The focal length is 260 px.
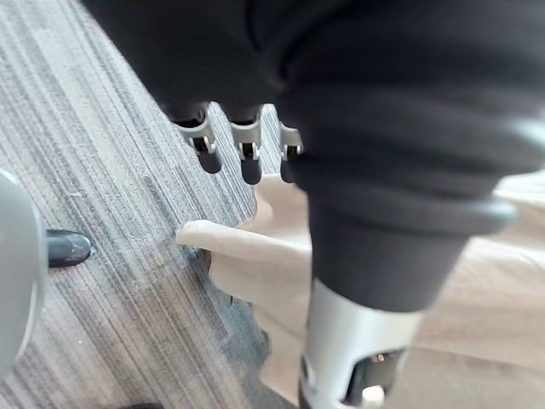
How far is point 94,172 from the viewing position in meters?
0.489

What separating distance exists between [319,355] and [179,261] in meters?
0.542

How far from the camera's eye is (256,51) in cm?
6.1

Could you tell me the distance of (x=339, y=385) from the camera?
72 millimetres

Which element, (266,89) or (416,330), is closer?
(266,89)

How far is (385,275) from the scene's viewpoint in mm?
58

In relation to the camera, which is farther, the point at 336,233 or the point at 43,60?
the point at 43,60

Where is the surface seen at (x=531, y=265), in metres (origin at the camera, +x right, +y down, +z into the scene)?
(0.146, 0.031, 0.148)

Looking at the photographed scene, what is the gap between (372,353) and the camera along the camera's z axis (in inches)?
2.58

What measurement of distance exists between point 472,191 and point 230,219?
586mm

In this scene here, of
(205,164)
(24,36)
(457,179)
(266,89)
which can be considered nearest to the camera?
(457,179)

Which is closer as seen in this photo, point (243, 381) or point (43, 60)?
point (43, 60)

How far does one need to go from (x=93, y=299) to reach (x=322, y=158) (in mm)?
584

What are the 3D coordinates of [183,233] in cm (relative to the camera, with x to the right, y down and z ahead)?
(-17.6, 3.9, 47.2)

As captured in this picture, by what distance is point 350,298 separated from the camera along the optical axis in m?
0.062

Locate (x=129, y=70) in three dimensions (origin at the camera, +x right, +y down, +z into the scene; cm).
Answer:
(-30.3, -28.8, 52.1)

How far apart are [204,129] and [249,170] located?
0.181ft

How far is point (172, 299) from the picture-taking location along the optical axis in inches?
21.60

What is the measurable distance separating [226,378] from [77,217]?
18.32 inches

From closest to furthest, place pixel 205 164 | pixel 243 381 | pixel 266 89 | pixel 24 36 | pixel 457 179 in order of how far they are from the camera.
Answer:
pixel 457 179
pixel 266 89
pixel 205 164
pixel 24 36
pixel 243 381

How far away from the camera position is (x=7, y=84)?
430 mm

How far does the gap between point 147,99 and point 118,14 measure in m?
0.561

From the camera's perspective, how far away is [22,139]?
440 millimetres
